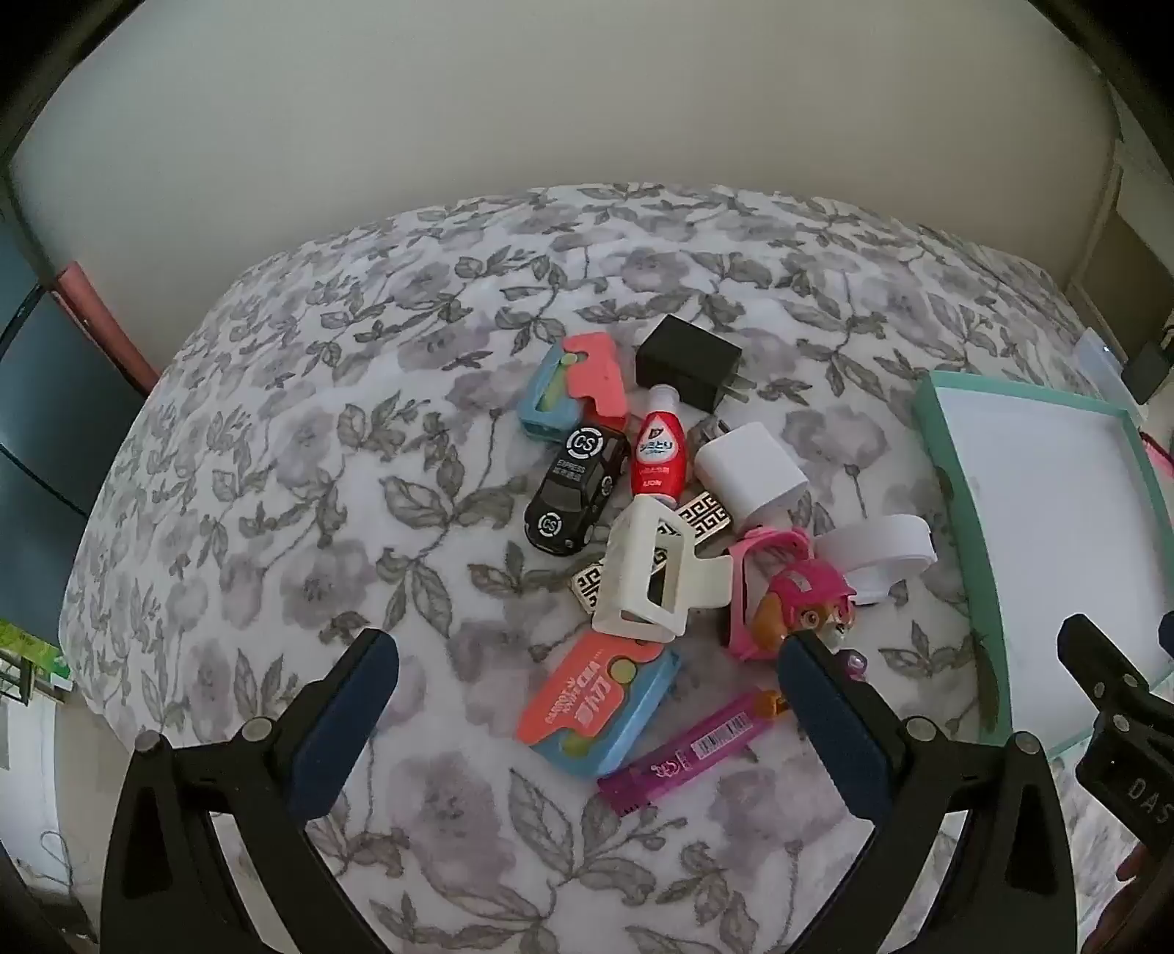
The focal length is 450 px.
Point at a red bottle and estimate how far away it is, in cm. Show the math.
Location: (659, 450)
Edges: (636, 438), (686, 445)
Apparent span = sqrt((686 - 636)**2 + (445 - 438)**2) = 50 px
Actual span ~ 2.5 cm
Distance = focal length * actual span / apparent span = 450 * 2.5 / 50 = 22.5 cm
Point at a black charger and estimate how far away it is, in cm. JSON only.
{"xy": [688, 362], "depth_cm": 22.9}
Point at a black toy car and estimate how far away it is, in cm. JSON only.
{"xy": [574, 494], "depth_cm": 20.6}
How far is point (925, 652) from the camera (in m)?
0.16
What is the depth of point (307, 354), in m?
0.34
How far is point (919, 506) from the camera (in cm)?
19.6
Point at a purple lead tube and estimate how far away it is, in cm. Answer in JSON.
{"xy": [694, 753], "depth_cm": 15.6}
